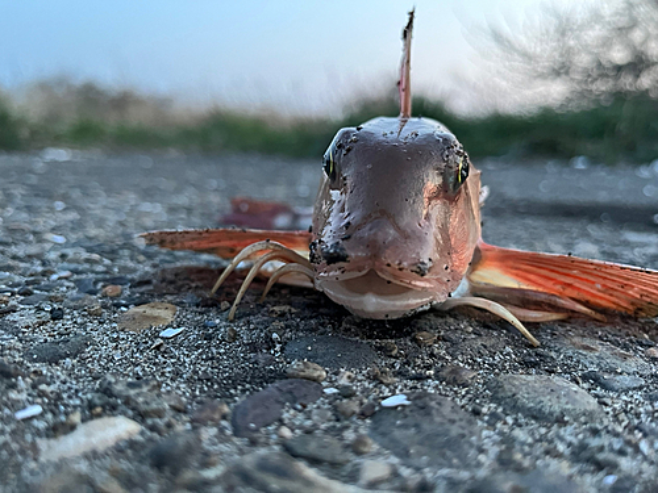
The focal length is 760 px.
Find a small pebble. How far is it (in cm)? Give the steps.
Pixel: (305, 371)
Edge pixels: (286, 368), (325, 374)
Size in pixels = sqrt((325 - 286)**2 + (374 - 368)**2) = 39 px
Actual size ~ 1.1 cm
Depth = focal length * actual size / size in pixels = 760 * 1.1 / 39 = 21.4 cm
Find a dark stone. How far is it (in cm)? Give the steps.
Pixel: (428, 433)
Edge pixels: (371, 423), (479, 441)
Size in pixels = sqrt((479 - 371)**2 + (441 - 423)**2) = 109 px
Actual size ~ 2.7 cm
Depth = focal length * actual size / size in pixels = 760 * 2.7 / 109 = 18.8 cm
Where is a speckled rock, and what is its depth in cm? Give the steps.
Pixel: (544, 397)
Edge pixels: (490, 387), (600, 408)
Size in pixels = sqrt((600 - 490)**2 + (408 - 387)**2) = 112 px
Actual size ~ 3.0 cm
Depth = focal length * actual size / size in pixels = 760 * 3.0 / 112 = 20.4 cm
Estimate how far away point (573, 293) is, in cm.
26.4
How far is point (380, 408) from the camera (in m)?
0.196
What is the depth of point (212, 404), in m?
0.194
